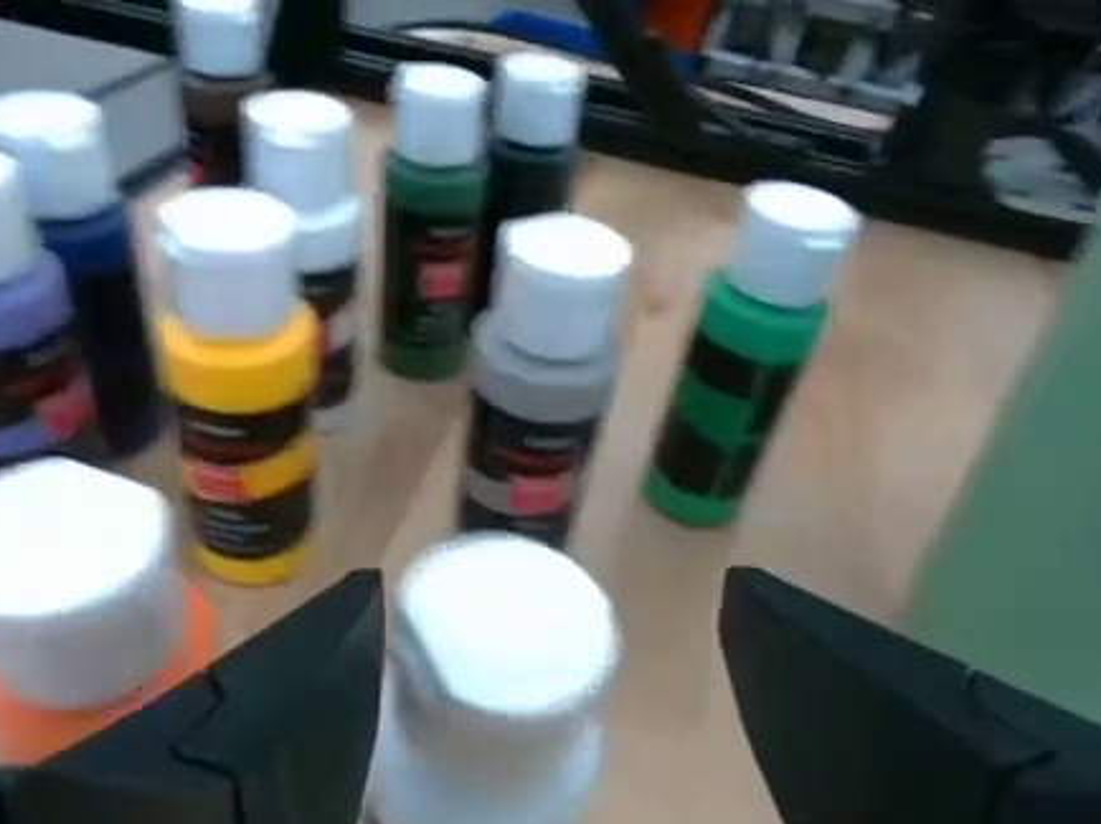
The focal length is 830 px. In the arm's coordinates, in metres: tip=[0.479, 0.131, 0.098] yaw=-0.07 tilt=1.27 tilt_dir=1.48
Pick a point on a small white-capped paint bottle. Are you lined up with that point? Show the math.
Small white-capped paint bottle: pixel (485, 698)
Where the gripper would land if lowered straight down: (551, 601)
Error right in the image ≈ -0.009 m
Error up in the image ≈ -0.018 m
Image right, in the arm's axes = (cos(yaw), sin(yaw)) = (cos(-0.07), sin(-0.07)) = (0.998, -0.070)
Image up, in the arm's axes = (-sin(yaw), cos(yaw)) = (0.070, 0.998)
Move = error right × image right + error up × image up = -0.009 × (0.998, -0.070) + (-0.018) × (0.070, 0.998) = (-0.010, -0.017) m
Target = tip + move = (0.479, 0.131) + (-0.010, -0.017) = (0.469, 0.114) m
Distance to move = √((-0.010)² + (-0.017)²) = 0.01972 m
Lined up (within 0.02 m)? 0.01972 < 0.02, so yes
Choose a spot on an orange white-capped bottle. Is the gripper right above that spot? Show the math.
Orange white-capped bottle: pixel (62, 597)
Where the gripper would land if lowered straight down: (551, 601)
Error right in the image ≈ -0.060 m
Error up in the image ≈ -0.009 m
Image right, in the arm's axes = (cos(yaw), sin(yaw)) = (cos(-0.07), sin(-0.07)) = (0.998, -0.070)
Image up, in the arm's axes = (-sin(yaw), cos(yaw)) = (0.070, 0.998)
Move = error right × image right + error up × image up = -0.060 × (0.998, -0.070) + (-0.009) × (0.070, 0.998) = (-0.061, -0.005) m
Target = tip + move = (0.479, 0.131) + (-0.061, -0.005) = (0.418, 0.126) m
Distance to move = √((-0.061)² + (-0.005)²) = 0.061 m
Lined up (within 0.02 m)? 0.061 ≥ 0.02, so no
